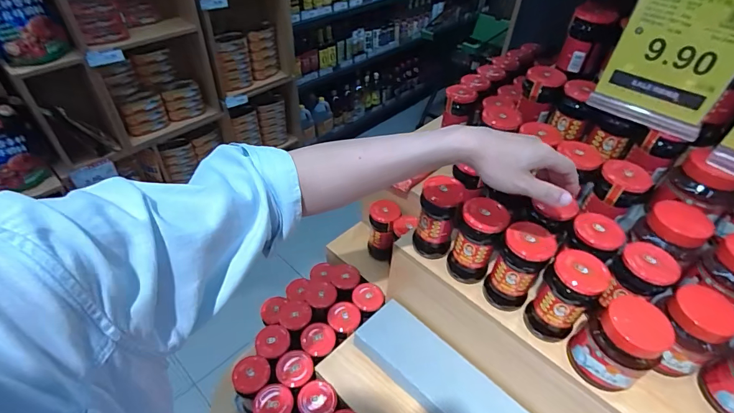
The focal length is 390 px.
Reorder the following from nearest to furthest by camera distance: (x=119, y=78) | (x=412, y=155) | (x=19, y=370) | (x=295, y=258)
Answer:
(x=19, y=370)
(x=412, y=155)
(x=295, y=258)
(x=119, y=78)

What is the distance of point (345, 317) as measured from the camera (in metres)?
0.777

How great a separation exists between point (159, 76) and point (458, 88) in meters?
1.316

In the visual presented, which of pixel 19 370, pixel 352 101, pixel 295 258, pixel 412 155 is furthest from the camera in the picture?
pixel 352 101

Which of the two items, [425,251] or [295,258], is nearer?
[425,251]

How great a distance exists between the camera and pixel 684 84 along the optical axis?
0.538 meters

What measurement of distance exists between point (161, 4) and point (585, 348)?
163.5 centimetres

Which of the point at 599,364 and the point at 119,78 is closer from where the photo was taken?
the point at 599,364

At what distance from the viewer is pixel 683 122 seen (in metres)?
0.553

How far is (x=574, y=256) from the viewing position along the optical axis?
1.663 feet

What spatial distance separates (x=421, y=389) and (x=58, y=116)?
1.438 m

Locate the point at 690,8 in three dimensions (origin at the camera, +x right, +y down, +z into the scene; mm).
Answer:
(409, -250, 490)

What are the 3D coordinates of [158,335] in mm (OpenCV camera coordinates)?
(-160, 99, 298)

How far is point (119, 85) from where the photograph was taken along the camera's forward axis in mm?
1508

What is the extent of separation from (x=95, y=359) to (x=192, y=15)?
61.49 inches

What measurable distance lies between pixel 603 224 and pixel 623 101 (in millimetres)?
198

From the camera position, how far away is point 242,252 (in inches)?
14.26

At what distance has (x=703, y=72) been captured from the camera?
51.7 cm

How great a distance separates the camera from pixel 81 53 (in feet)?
4.100

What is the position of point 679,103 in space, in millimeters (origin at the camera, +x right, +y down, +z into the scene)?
(446, -147, 553)

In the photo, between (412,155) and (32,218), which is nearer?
(32,218)

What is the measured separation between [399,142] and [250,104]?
63.87 inches

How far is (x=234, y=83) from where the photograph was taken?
171.9 centimetres
